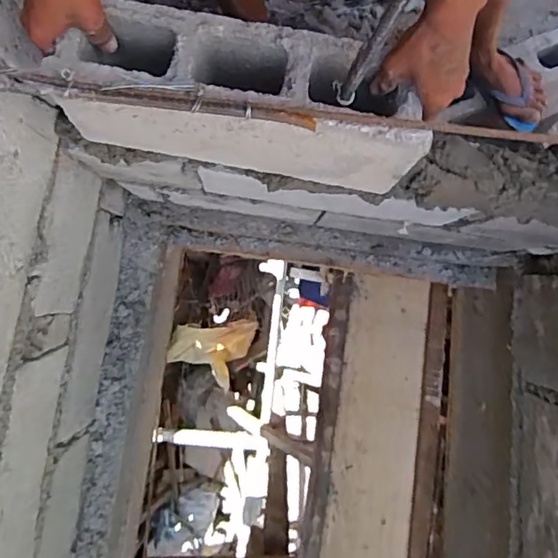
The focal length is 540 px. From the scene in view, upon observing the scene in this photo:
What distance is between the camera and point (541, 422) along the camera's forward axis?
1080 mm

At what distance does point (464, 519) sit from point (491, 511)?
6.17 inches

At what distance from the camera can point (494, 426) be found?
4.222 ft

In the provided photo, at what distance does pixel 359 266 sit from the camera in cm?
127.8

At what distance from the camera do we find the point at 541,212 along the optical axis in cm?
73.2

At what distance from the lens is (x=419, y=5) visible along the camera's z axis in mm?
1146

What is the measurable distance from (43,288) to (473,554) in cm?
114.4

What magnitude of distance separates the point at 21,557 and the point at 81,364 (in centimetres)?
27.6

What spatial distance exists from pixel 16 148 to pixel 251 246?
0.70 metres

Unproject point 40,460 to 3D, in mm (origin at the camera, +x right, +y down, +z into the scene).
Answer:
(-361, 256, 874)

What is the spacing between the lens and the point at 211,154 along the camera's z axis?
660 mm

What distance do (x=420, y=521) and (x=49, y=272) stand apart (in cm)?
116.6

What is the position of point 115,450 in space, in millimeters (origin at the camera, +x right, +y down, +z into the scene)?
(-328, 319, 1154)

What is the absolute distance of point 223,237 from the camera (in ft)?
4.06

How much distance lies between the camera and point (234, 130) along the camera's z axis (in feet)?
1.79

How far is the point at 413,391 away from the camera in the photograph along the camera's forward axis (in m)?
1.52

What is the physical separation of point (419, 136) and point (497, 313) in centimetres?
88.9

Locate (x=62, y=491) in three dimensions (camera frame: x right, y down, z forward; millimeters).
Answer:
(-373, 343, 1007)
